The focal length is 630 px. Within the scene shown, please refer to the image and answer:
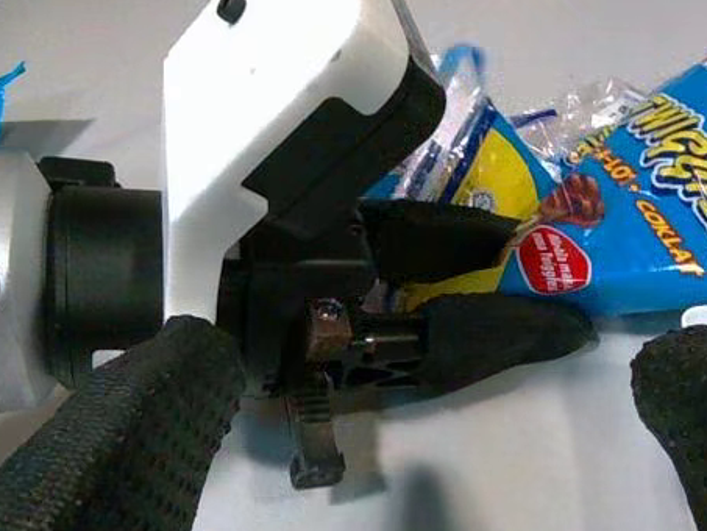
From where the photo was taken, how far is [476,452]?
16.5cm

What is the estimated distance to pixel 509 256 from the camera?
18.8cm

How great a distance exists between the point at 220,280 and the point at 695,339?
0.100 meters

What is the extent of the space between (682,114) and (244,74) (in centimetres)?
12.7

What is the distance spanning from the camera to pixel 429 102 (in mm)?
116

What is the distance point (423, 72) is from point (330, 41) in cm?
1.9

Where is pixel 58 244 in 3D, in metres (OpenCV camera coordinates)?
(-0.065, -0.004, 0.146)

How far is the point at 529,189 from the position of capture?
20.8 cm

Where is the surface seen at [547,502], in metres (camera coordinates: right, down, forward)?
(0.047, 0.058, 0.149)

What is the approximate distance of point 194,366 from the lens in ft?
0.281

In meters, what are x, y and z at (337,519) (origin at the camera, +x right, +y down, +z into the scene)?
(-0.004, 0.066, 0.163)

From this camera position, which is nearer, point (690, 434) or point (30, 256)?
point (690, 434)

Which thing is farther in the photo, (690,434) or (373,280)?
(373,280)

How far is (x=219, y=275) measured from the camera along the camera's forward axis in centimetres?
13.6

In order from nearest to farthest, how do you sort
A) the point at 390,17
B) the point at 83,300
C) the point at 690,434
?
the point at 690,434, the point at 390,17, the point at 83,300

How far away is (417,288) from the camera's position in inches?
7.87

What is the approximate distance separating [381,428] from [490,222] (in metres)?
0.069

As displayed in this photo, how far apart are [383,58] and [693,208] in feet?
0.343

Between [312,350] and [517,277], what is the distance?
0.218 ft

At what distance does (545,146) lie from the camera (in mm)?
225

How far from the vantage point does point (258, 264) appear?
14.7cm

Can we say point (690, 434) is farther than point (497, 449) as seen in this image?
No

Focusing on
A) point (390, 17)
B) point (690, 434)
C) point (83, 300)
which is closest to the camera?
point (690, 434)
